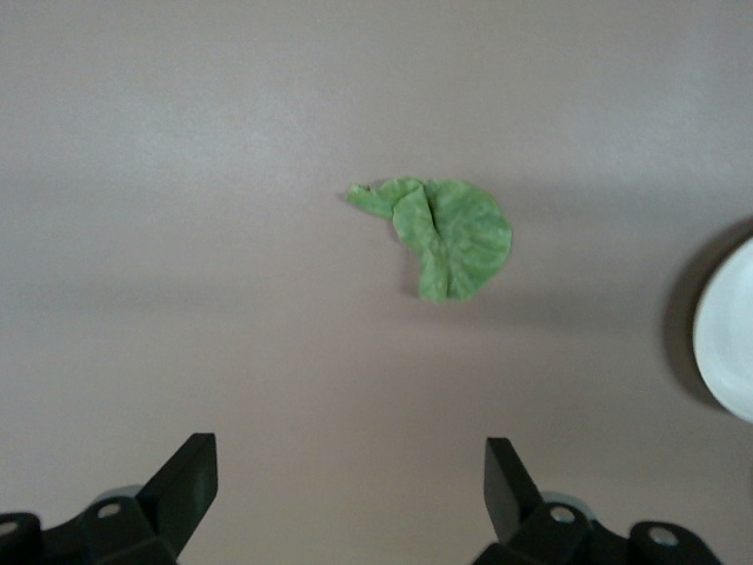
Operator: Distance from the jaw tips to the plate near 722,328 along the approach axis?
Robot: 24.7 centimeters
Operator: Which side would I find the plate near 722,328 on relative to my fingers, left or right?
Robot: right
